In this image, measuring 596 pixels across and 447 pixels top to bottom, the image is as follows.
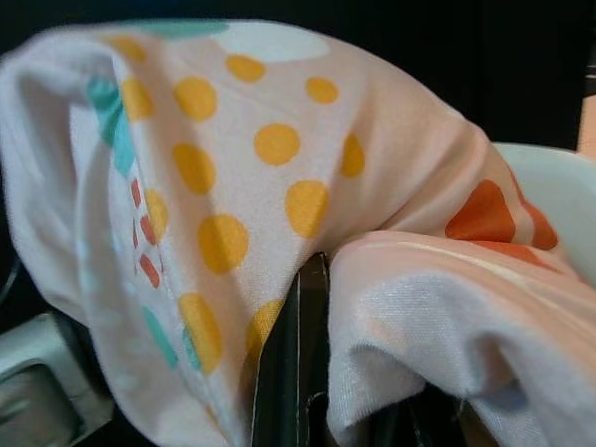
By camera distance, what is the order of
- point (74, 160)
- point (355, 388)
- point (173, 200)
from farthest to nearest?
point (74, 160)
point (173, 200)
point (355, 388)

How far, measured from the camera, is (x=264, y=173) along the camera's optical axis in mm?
96

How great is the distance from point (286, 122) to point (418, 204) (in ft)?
0.144

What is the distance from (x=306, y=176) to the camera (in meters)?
0.096

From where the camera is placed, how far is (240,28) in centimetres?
12.9

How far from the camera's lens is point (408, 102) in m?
0.121

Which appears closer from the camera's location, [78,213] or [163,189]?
[163,189]

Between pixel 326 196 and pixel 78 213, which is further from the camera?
pixel 78 213

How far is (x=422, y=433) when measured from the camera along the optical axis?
0.199 feet

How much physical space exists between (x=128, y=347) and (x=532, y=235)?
14.1 centimetres

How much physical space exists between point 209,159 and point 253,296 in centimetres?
3.5

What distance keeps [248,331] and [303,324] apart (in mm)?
19

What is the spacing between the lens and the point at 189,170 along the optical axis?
9.5 centimetres

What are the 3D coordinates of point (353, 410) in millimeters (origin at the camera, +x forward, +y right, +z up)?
(61, 8, -28)

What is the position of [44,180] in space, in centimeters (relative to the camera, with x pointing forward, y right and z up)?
(13.9, -8.7, 1.5)

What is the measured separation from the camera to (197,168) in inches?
3.80

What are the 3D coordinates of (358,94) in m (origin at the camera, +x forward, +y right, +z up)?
(0.112, 0.017, 0.036)

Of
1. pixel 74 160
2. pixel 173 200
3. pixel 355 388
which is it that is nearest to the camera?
pixel 355 388

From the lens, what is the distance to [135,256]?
0.122 meters

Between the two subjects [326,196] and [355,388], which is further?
[326,196]

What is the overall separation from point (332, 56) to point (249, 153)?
0.155 feet

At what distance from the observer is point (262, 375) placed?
71 millimetres
